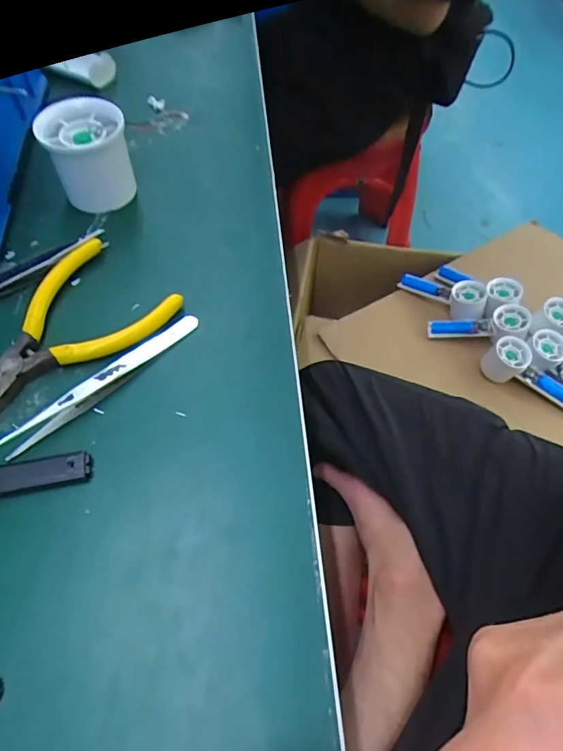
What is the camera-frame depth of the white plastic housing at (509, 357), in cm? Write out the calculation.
Edges: (485, 378), (524, 341)
Physical size across the line of sight ≈ 8.8 cm
Size in pixels = √((524 − 485)² + (378 − 341)²) = 54 px
Focal length ≈ 470 px
Distance = focal length × physical size ÷ size in pixels = 470 × 8.8 ÷ 54 = 76.6 cm
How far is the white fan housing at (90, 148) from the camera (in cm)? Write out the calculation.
Edges: (73, 97), (95, 214)
Physical size across the line of sight ≈ 8.3 cm
Size in pixels = √((95 − 73)² + (214 − 97)²) = 119 px
Distance = focal length × physical size ÷ size in pixels = 470 × 8.3 ÷ 119 = 32.8 cm
